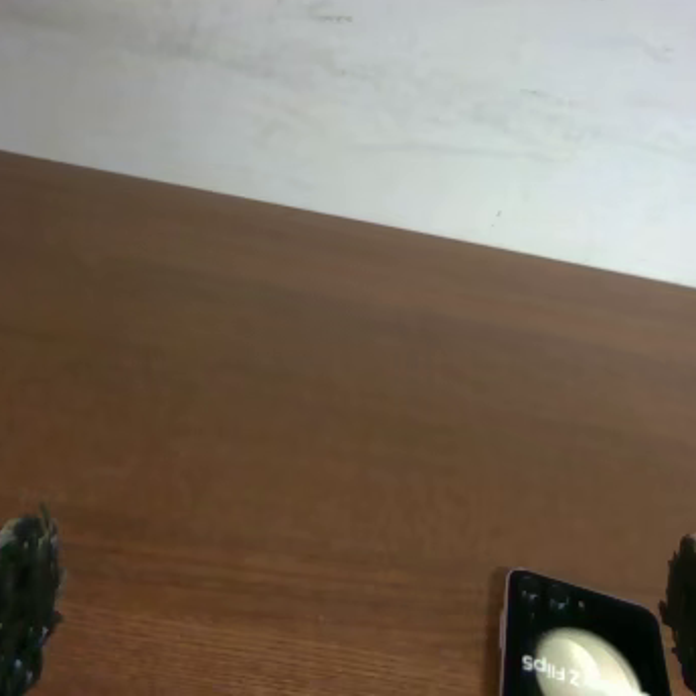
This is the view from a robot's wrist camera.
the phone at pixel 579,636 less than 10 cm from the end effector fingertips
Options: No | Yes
No

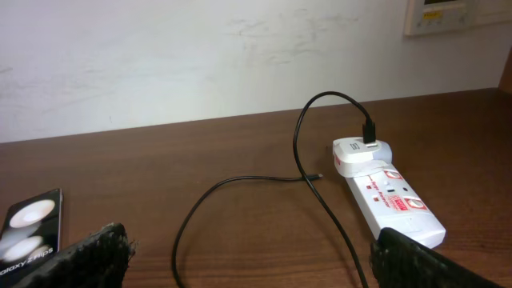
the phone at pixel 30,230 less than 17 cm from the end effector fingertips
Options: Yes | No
No

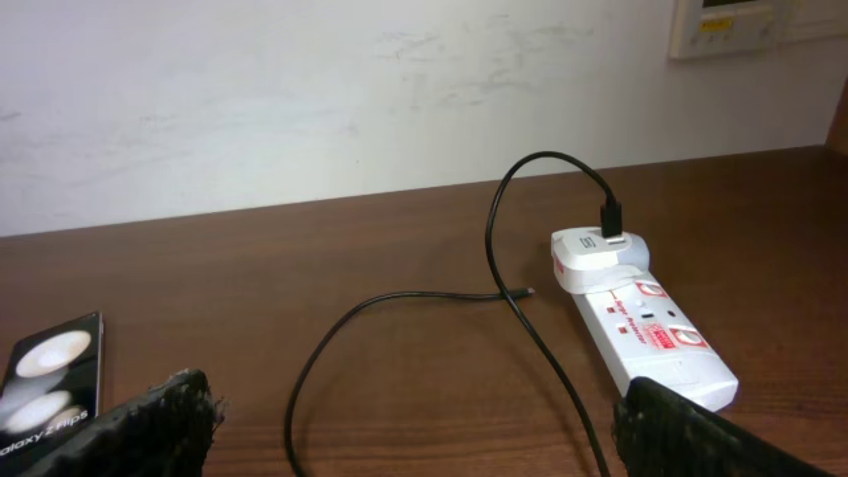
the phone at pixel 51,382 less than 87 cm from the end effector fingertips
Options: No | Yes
Yes

